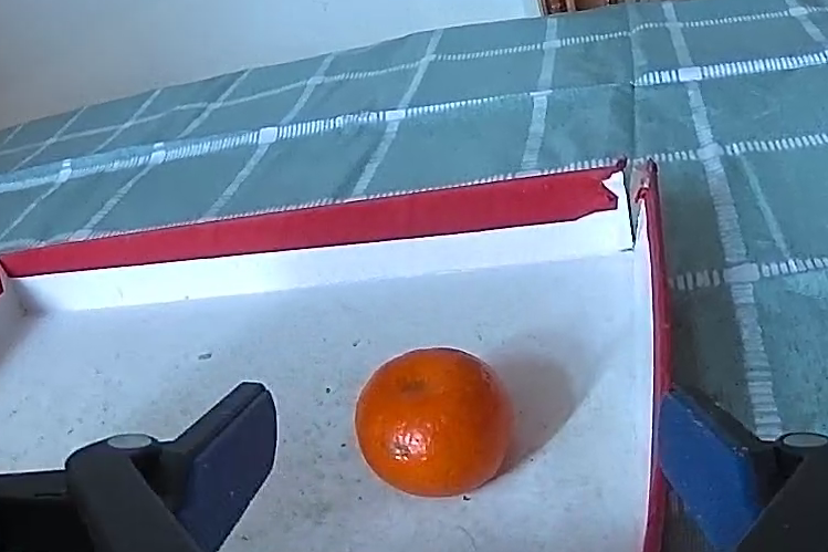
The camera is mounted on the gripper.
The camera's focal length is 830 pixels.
The estimated width of the orange is 44 mm.
The range from the camera to the orange is 216 mm.
The depth of the box is 346 mm.
